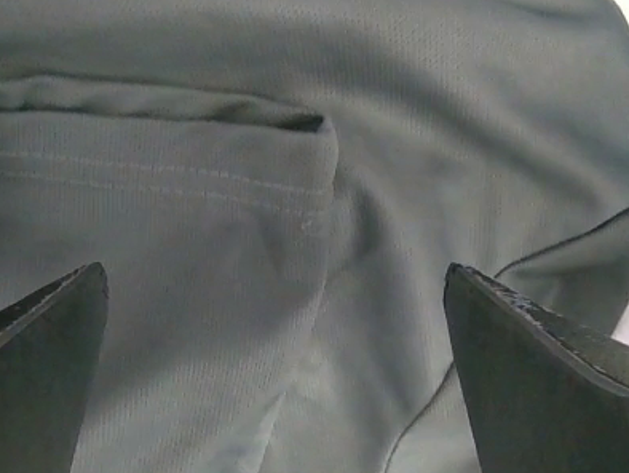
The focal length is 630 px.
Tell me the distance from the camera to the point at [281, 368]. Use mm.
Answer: 200 mm
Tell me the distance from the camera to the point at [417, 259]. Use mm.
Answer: 198 mm
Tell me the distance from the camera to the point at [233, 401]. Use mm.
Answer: 200 mm
